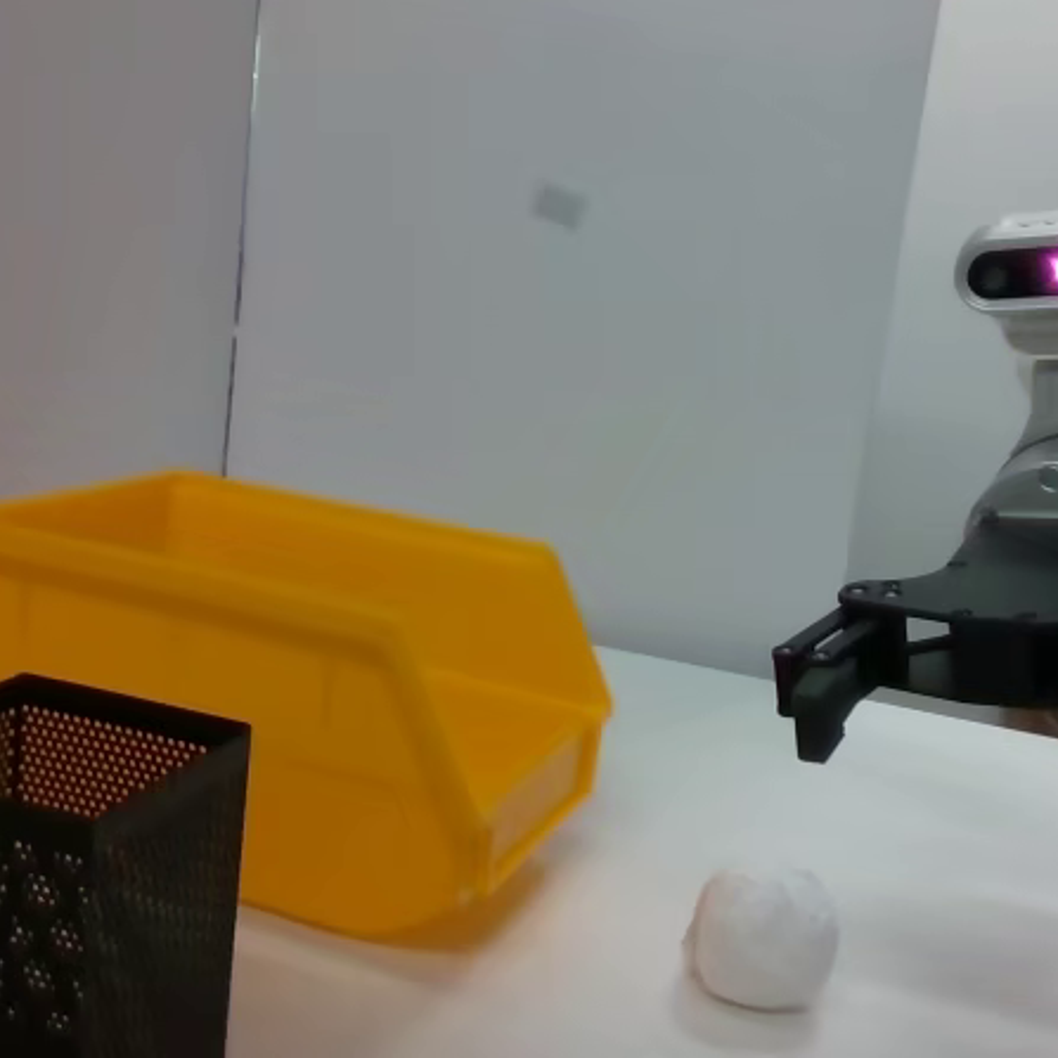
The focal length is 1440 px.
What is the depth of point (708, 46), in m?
0.83
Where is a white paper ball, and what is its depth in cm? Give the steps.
Location: (763, 933)
Edges: (689, 924), (836, 949)
Span in the image = sqrt((836 - 689)**2 + (949 - 924)**2) = 149 px
Real span ~ 4.9 cm
Distance from the camera = focal length * real span / span in the image = 1440 * 4.9 / 149 = 47.4 cm
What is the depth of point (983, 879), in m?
0.61
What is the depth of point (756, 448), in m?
0.86
